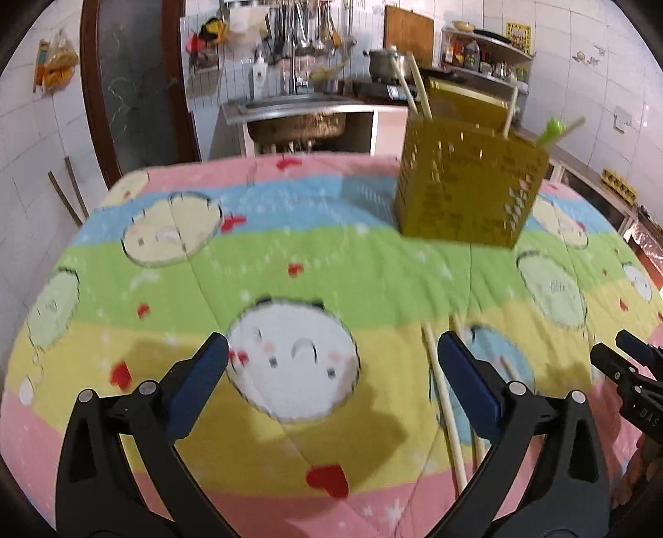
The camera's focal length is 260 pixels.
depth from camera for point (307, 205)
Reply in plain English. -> From the viewpoint of this photo, point (307, 205) is 293 mm away.
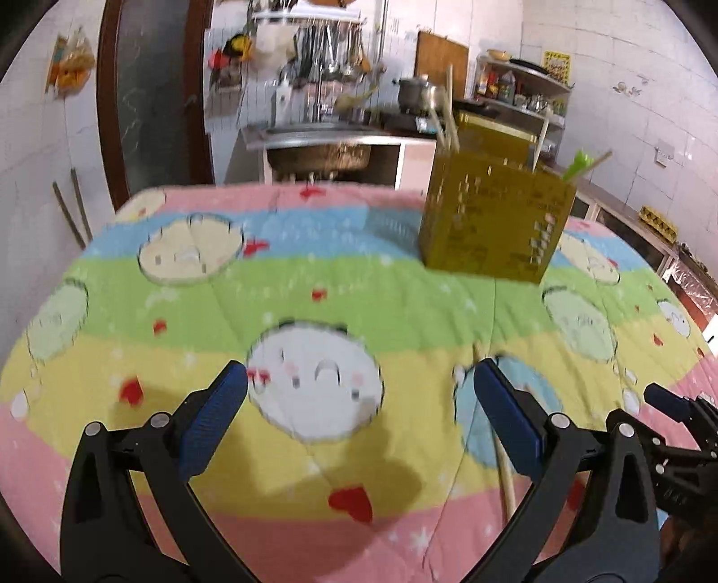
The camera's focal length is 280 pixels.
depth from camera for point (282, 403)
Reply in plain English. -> From the viewpoint of this photo, point (282, 403) is 161 mm away.
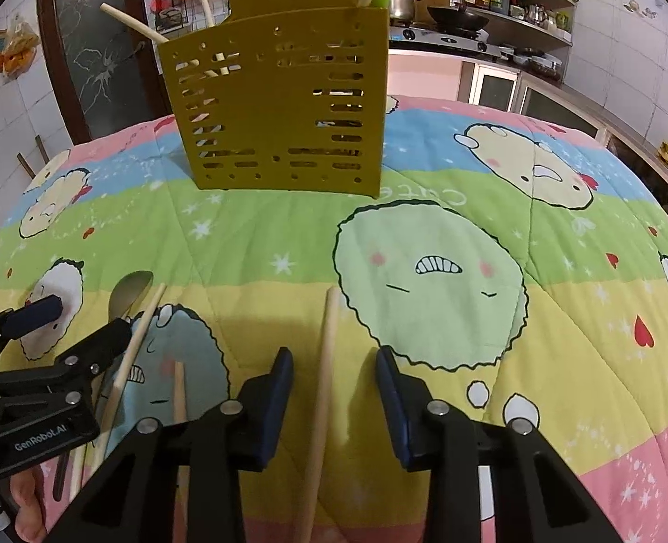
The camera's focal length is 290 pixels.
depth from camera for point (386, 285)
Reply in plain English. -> From the viewpoint of this photo, point (386, 285) is 146 mm away.
